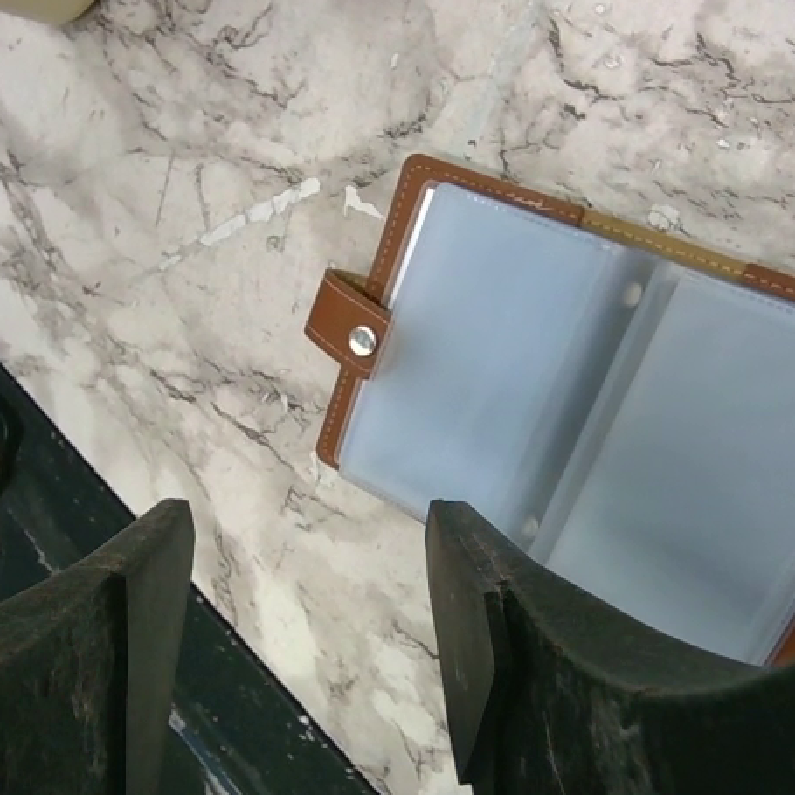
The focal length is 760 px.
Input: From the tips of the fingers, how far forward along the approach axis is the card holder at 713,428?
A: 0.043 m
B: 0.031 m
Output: B
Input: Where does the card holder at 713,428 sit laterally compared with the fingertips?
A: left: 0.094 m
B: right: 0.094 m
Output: B
